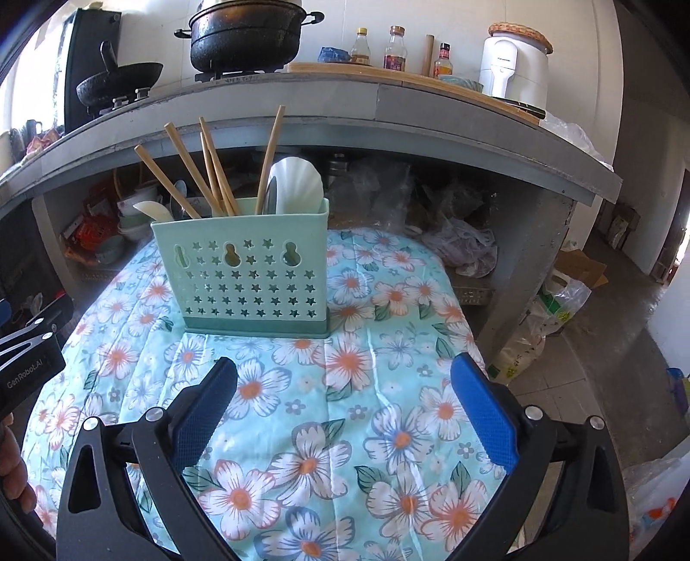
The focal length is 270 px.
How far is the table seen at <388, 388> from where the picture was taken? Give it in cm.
The table seen at <388, 388> is at a depth of 24.7 centimetres.
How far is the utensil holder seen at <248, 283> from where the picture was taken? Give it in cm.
The utensil holder seen at <248, 283> is at a depth of 25.3 centimetres.
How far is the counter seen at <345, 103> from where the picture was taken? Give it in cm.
The counter seen at <345, 103> is at a depth of 29.6 centimetres.
